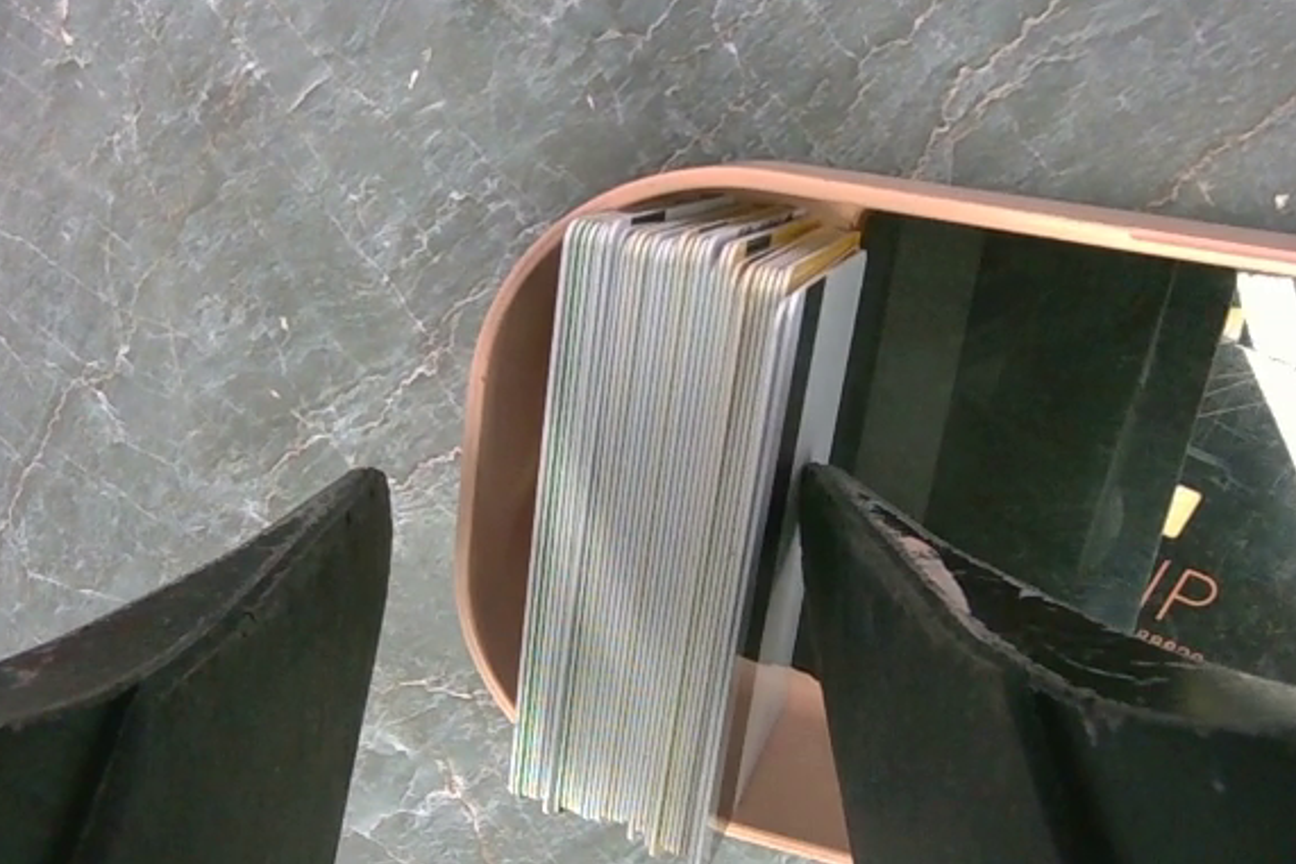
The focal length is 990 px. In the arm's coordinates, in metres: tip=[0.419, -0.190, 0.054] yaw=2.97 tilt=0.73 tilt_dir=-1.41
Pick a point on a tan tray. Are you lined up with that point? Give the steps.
Tan tray: pixel (784, 817)
Spot straight below the gripper: (590, 491)
Offset right in the picture ≈ 0.030 m
Offset up in the picture ≈ -0.052 m
Picture right, in the arm's axes = (cos(yaw), sin(yaw)) = (cos(2.97), sin(2.97)) = (-0.985, 0.171)
Picture up, in the arm's axes = (-sin(yaw), cos(yaw)) = (-0.171, -0.985)
Move = offset right · picture right + offset up · picture up = 0.030 · (-0.985, 0.171) + (-0.052) · (-0.171, -0.985) = (-0.021, 0.056) m
New position = tip + move = (0.419, -0.190) + (-0.021, 0.056) = (0.398, -0.134) m
Length of the move = √((-0.021)² + 0.056²) = 0.060 m
Lined up (within 0.02 m)? 0.060 ≥ 0.02, so no
